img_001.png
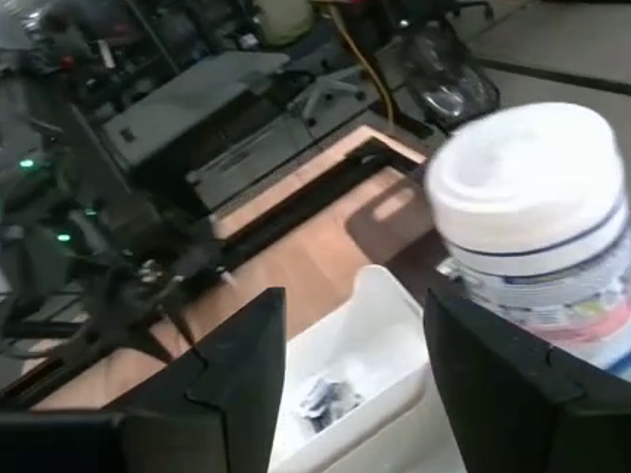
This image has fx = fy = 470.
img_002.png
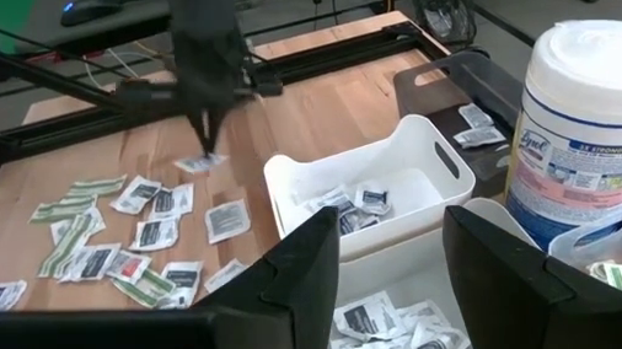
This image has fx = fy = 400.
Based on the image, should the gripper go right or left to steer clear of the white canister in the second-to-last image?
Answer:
left
